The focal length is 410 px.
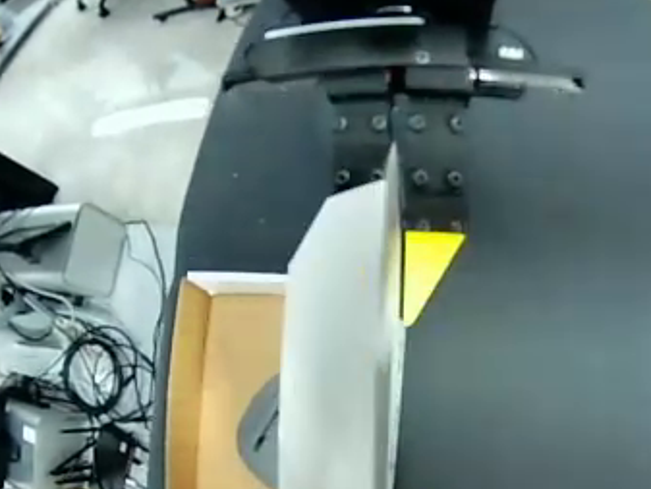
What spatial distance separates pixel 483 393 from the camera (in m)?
0.24

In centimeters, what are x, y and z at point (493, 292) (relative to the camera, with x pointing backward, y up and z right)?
(-26.4, -3.0, 11.7)

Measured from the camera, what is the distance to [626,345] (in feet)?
0.78

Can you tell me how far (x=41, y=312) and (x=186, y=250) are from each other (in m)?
0.96

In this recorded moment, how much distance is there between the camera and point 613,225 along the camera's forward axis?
26.8 centimetres

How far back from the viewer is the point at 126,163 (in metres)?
1.32

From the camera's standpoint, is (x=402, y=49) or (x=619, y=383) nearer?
(x=402, y=49)

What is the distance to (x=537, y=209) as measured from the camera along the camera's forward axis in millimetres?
279

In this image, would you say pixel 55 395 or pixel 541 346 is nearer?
pixel 541 346

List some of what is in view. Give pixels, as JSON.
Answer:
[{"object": "lid", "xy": [344, 416]}]

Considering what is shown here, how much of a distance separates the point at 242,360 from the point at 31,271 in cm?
94.4

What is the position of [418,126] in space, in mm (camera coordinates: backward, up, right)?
(-143, 45, 33)

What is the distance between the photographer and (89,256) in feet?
3.09

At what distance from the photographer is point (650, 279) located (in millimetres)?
249

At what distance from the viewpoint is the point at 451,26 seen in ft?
0.42

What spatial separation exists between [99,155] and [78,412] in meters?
0.94

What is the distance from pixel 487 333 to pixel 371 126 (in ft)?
0.58

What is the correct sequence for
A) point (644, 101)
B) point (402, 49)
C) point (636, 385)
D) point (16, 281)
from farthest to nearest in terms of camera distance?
point (16, 281) → point (644, 101) → point (636, 385) → point (402, 49)
